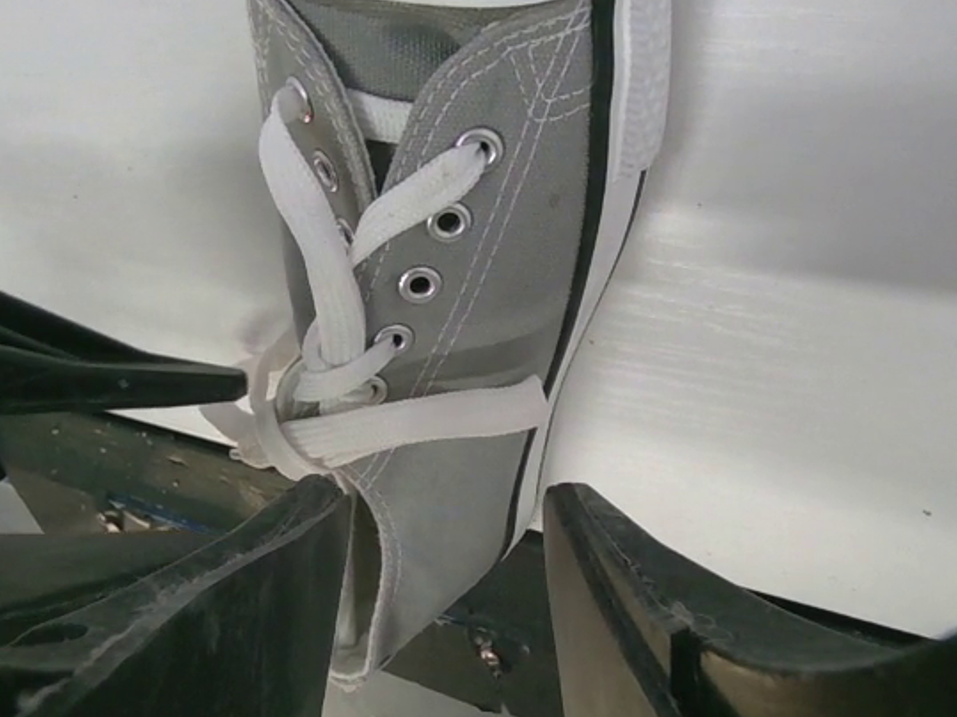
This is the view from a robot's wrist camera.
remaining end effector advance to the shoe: 2 inches
